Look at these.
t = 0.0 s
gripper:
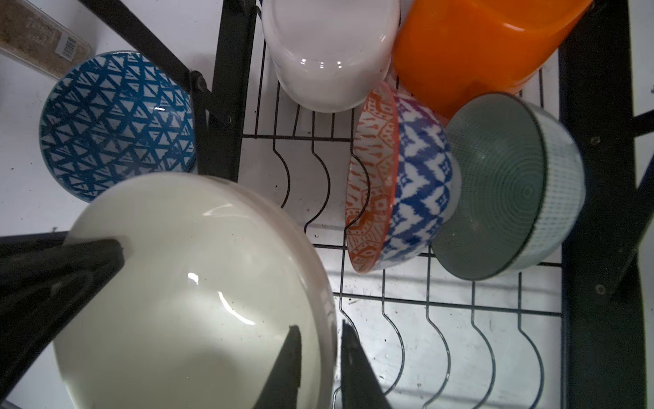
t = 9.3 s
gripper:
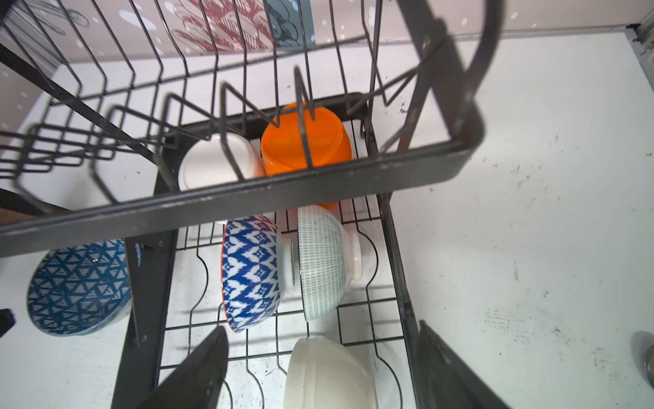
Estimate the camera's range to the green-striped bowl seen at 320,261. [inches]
7.8 in
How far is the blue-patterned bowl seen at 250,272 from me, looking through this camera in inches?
7.9 in
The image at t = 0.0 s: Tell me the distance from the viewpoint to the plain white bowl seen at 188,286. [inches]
5.1 in
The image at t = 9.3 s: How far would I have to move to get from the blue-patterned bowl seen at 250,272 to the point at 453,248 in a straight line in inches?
9.5 in
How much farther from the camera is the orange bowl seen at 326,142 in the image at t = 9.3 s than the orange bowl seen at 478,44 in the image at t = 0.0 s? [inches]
3.9 in
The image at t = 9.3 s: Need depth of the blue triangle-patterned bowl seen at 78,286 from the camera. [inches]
11.5 in
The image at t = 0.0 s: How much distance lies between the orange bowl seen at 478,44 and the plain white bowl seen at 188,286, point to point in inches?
8.8 in
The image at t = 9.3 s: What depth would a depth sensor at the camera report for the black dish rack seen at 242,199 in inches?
3.0 in
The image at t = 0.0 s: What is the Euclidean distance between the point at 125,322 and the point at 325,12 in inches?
8.4 in
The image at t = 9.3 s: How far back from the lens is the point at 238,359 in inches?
10.9 in
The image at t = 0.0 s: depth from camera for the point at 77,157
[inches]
7.4 in
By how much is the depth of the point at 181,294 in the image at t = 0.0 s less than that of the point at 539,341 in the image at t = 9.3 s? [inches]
5.0 in
